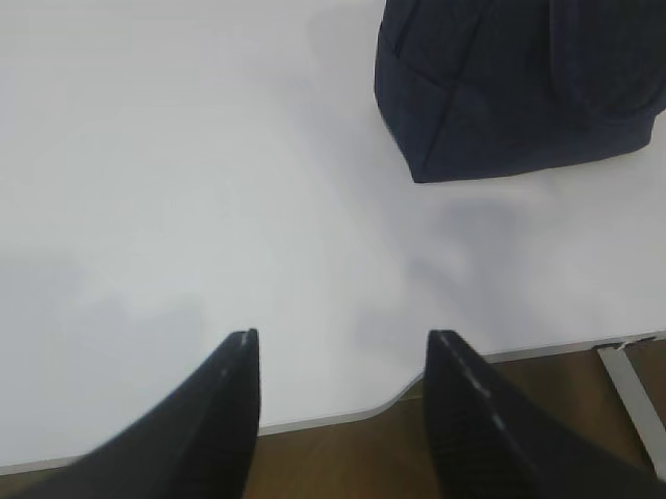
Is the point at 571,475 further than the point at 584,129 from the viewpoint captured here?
No

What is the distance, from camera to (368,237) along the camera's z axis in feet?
1.325

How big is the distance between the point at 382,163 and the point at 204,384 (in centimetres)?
38.2

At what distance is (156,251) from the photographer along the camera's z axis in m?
0.382

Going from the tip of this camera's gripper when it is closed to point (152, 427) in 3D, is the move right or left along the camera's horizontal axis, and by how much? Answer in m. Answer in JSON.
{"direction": "left", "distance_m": 0.030}

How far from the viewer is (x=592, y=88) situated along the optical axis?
329mm

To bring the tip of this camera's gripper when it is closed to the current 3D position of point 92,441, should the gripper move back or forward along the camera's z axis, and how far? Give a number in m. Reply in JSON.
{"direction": "forward", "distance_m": 0.177}

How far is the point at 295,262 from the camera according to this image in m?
0.384

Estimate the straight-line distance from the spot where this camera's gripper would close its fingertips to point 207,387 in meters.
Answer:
0.039

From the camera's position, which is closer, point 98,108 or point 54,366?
point 54,366

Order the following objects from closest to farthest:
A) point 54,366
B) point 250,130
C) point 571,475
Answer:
point 571,475 → point 54,366 → point 250,130

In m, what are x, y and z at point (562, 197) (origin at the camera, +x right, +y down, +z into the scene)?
(0.198, -0.031, 0.445)

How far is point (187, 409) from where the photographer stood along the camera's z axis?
3.29 inches

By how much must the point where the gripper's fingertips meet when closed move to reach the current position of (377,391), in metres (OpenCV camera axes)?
(0.026, 0.066, 0.209)

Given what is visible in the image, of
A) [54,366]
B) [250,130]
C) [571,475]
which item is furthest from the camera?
[250,130]

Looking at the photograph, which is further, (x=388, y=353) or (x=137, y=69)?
(x=137, y=69)

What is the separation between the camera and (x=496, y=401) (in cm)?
8.5

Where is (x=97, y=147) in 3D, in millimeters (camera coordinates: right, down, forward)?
(-203, -74, 444)

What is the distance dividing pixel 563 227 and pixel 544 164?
5.5cm

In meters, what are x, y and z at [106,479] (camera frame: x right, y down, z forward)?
(-0.028, 0.031, 0.065)

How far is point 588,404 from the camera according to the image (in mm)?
1051

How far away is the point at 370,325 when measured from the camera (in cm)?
35.6

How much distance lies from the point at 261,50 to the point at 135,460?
53.9 cm

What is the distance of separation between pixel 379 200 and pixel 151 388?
225 mm

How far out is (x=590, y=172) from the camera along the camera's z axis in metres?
0.466

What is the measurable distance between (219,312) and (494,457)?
11.83 inches

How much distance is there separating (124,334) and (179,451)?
0.966 ft
